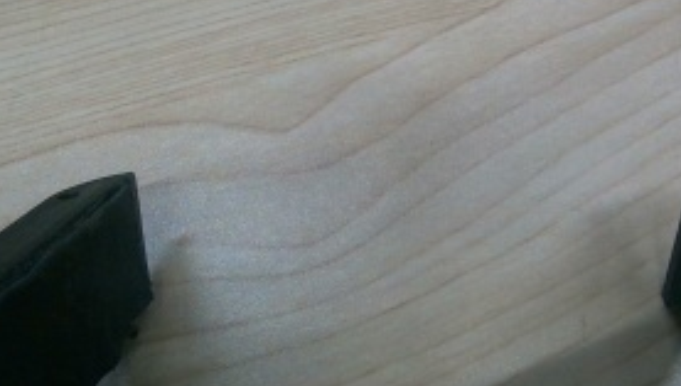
Is it more than 6 inches from the camera to the spot at pixel x=554, y=286? Return a boolean.
Answer: False
What depth does the camera see the spot at pixel x=374, y=77 at (inches)?
Answer: Around 4.4 inches.
please estimate depth for the spot at pixel x=387, y=106
In inches, please.
Answer: Around 4.3 inches.
How far into the scene is the spot at pixel x=249, y=25, counting from the camera (inches)?
Answer: Around 4.6 inches.
How much is the distance from the spot at pixel x=374, y=77 to the spot at pixel x=249, y=25 (inches)?
Answer: Around 1.2 inches.
